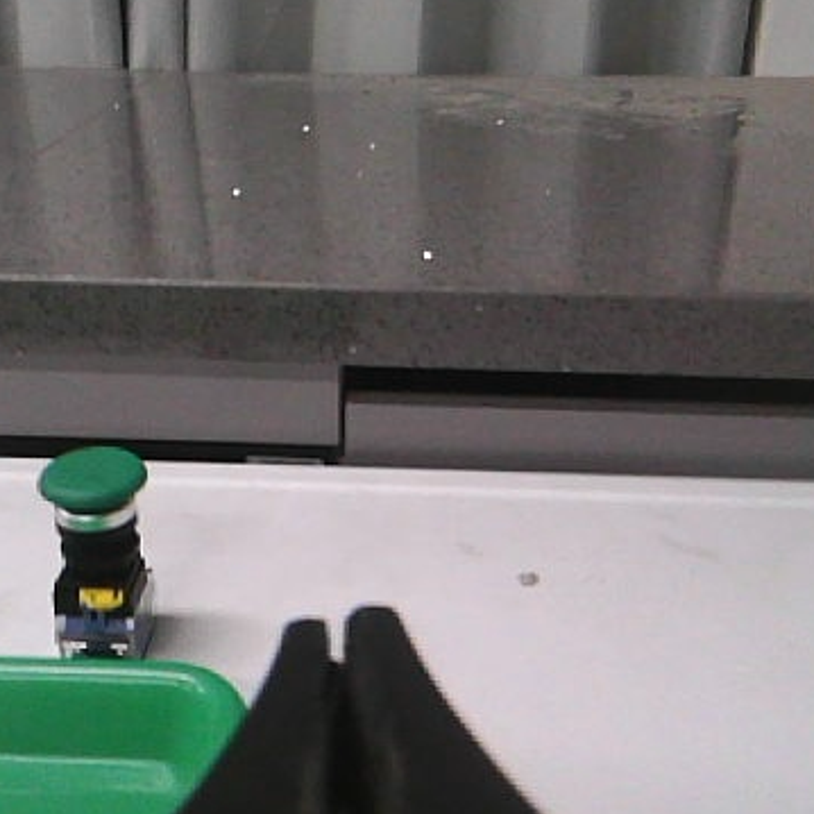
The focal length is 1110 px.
> The green button — how far ahead of the fingertips along the approach axis? Reply in plain English.
Along where the gripper points, the separation between its tips and the green button is 25.9cm.
> Must the jaws be moved left so they line up with the green button? Answer yes or no.
Yes.
